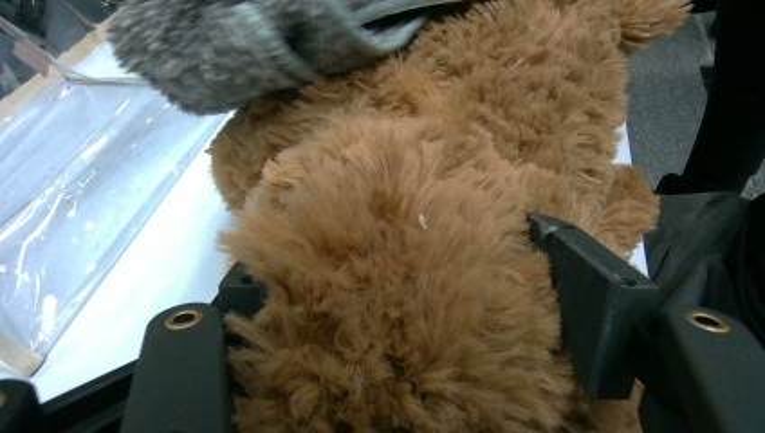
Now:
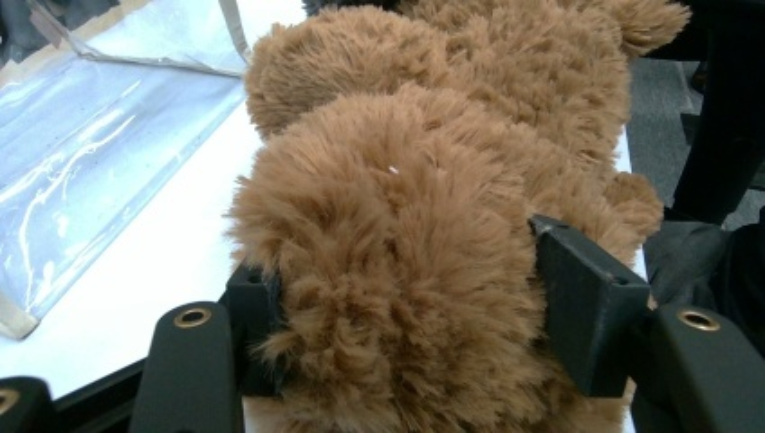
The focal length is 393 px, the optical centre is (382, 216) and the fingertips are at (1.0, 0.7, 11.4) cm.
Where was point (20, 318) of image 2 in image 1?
[26, 357]
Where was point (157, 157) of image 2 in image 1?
[148, 180]
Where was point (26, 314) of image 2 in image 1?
[31, 353]
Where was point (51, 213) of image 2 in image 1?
[50, 246]
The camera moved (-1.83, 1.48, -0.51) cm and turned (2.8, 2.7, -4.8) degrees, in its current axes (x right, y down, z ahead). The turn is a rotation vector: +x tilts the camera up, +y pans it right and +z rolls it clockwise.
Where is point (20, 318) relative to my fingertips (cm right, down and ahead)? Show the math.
In image 1: (26, 357)
Lens distortion: small
Without the rotation = (26, 357) rotated by (-2.8, -2.7, 4.8) degrees = (-28, 353)
Shift in x = -28 - 20 = -48 px
Pixels from centre = -28 - 382 = -410 px
Depth = (focal length * move right - pixels from centre * move ahead) / shift = (393 * (-1.83) - (-410) * (-0.51)) / (-48) = (-719.19 - 209.1) / (-48) = -928.29 / (-48) = 19.3 cm
Right of the camera = (x - centre x) * depth / focal length = (20 - 382) * 19.3 / 393 = -17.8 cm
Down from the camera = (y - centre y) * depth / focal length = (318 - 216) * 19.3 / 393 = 5.0 cm
From the fingertips = (right, down, depth) - fingertips = (-17.8, 5.0, 19.3) - (1.0, 0.7, 11.4) = (-18.8, 4.3, 7.9) cm
Between the fingers? no
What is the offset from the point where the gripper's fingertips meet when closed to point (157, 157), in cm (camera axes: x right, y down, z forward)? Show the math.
In image 1: (148, 180)
Lens distortion: small
Without the rotation = (148, 180) rotated by (-2.8, -2.7, 4.8) degrees = (127, 178)
Shift in x = 127 - 157 = -30 px
Pixels from centre = 127 - 382 = -255 px
Depth = (focal length * move right - pixels from centre * move ahead) / shift = (393 * (-1.83) - (-255) * (-0.51)) / (-30) = (-719.19 - 130.05) / (-30) = -849.24 / (-30) = 28.3 cm
Right of the camera = (x - centre x) * depth / focal length = (157 - 382) * 28.3 / 393 = -16.2 cm
Down from the camera = (y - centre y) * depth / focal length = (157 - 216) * 28.3 / 393 = -4.2 cm
From the fingertips = (right, down, depth) - fingertips = (-16.2, -4.2, 28.3) - (1.0, 0.7, 11.4) = (-17.2, -4.9, 16.9) cm
Between the fingers? no
